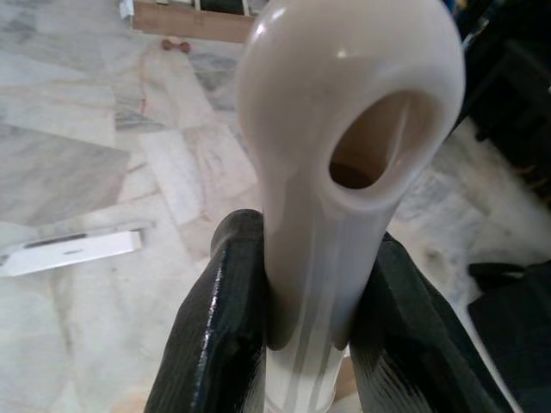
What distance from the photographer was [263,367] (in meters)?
0.06

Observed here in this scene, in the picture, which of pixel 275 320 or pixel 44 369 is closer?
pixel 275 320

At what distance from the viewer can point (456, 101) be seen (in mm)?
62

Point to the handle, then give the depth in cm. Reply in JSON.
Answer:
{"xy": [318, 259], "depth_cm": 5.9}

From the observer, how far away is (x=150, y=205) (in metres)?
0.93

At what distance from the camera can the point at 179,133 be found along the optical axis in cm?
110.6

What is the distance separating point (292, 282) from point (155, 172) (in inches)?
39.58

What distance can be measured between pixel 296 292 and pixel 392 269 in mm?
21

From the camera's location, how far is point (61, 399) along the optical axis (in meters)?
0.65

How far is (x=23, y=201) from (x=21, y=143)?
0.627 feet

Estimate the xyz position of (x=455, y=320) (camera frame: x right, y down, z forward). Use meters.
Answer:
(0.031, 0.021, 0.063)

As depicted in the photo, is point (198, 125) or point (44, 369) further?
point (198, 125)

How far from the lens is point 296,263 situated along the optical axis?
0.06 metres

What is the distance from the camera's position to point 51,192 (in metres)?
0.88

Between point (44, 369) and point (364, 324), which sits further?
point (44, 369)

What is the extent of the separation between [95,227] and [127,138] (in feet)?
1.03

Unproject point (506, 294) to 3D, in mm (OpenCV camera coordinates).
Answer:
(585, 231, 905)

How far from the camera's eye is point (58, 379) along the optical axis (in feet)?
2.20
